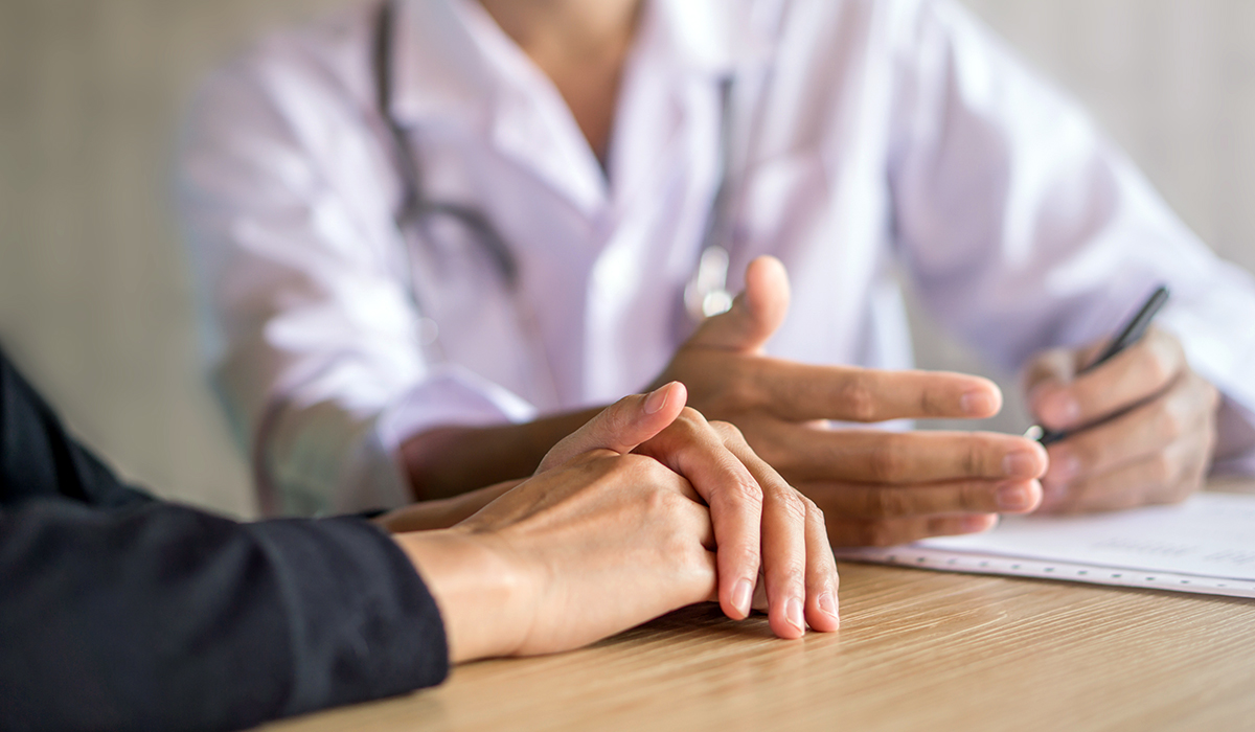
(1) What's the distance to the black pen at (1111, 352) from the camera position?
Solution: Depth: 79.9 cm.
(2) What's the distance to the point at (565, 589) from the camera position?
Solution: Depth: 50.1 cm.
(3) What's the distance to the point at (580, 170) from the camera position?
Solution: Depth: 106.2 cm.
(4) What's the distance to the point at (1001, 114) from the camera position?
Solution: Depth: 106.2 cm.
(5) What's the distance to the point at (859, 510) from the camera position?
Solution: Depth: 66.9 cm.
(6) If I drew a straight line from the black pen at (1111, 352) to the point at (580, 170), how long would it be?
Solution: Just about 43.7 cm.
